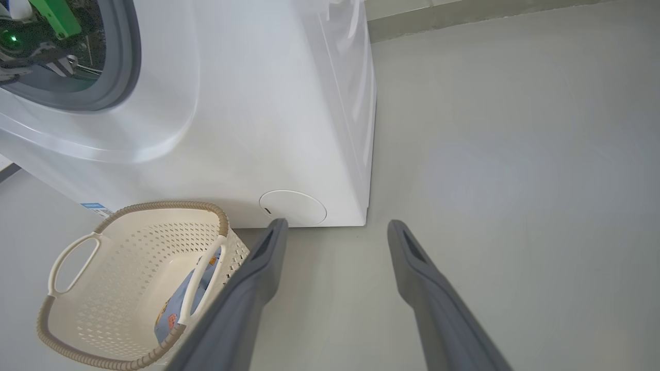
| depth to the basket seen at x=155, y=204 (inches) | 16 |
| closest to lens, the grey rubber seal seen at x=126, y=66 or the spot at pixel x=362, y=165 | grey rubber seal seen at x=126, y=66 |
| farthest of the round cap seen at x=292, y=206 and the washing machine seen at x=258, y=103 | round cap |
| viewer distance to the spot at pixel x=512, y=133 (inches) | 18 |
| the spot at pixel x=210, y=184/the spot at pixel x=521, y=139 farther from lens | spot at pixel x=521, y=139 |
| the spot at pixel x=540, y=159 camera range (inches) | 16 |
